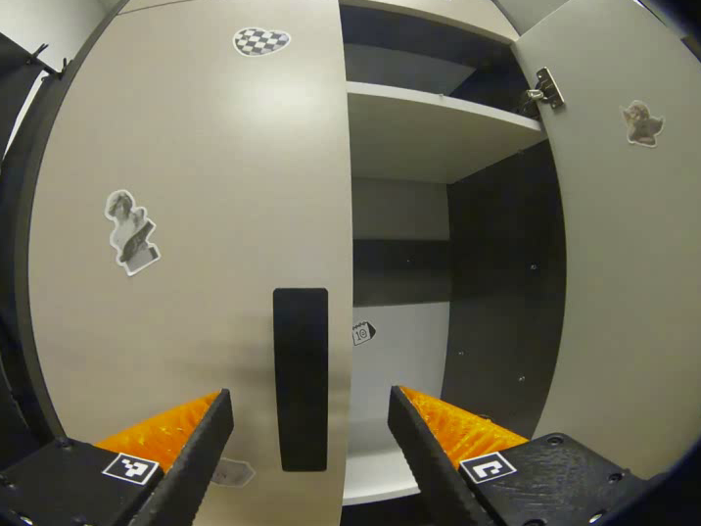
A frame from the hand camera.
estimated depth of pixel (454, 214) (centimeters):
50.4
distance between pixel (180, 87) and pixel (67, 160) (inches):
4.2
